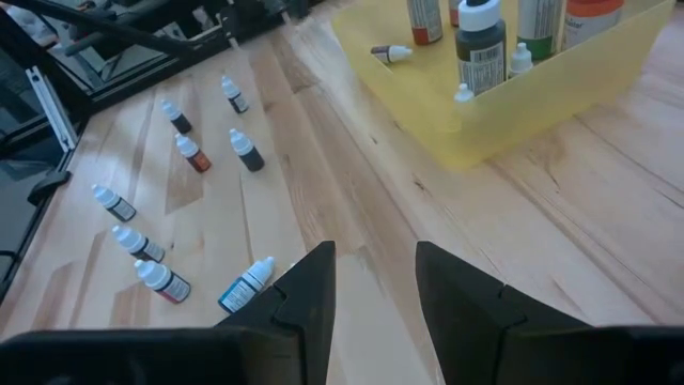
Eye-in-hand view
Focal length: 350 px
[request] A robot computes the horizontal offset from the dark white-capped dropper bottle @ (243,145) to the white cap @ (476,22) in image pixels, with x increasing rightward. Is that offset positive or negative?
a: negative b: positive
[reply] b
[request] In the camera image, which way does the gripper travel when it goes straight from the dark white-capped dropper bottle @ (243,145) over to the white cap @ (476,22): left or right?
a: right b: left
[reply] a
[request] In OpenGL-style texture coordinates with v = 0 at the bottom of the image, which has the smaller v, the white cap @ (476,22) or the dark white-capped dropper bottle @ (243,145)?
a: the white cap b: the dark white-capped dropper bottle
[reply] b
